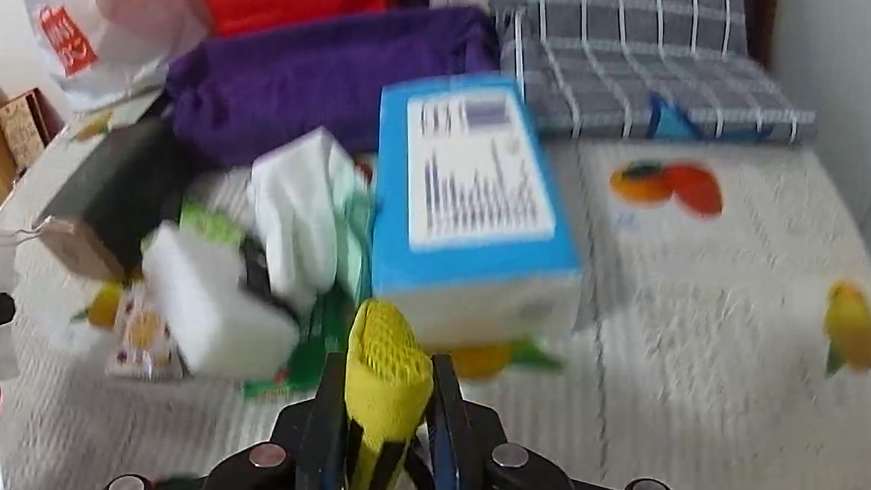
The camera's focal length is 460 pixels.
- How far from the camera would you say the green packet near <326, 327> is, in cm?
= 24.0
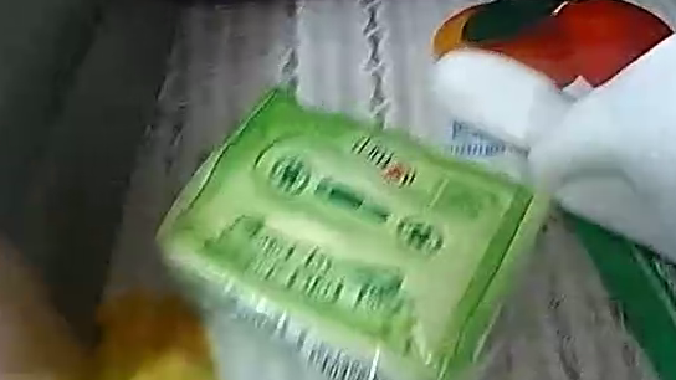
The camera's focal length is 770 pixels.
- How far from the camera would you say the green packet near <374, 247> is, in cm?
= 15.8
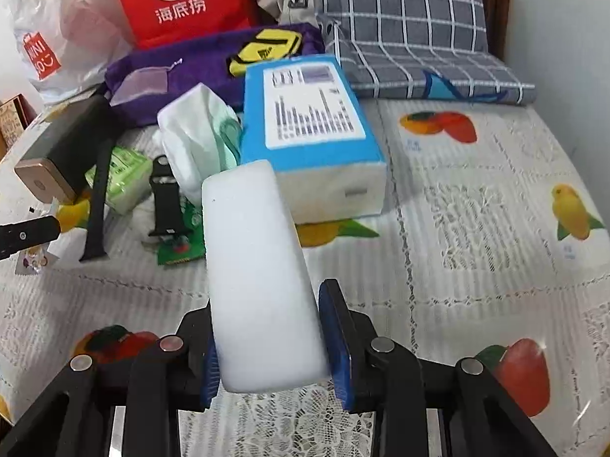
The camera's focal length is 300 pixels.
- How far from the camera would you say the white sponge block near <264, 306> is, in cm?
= 9.0
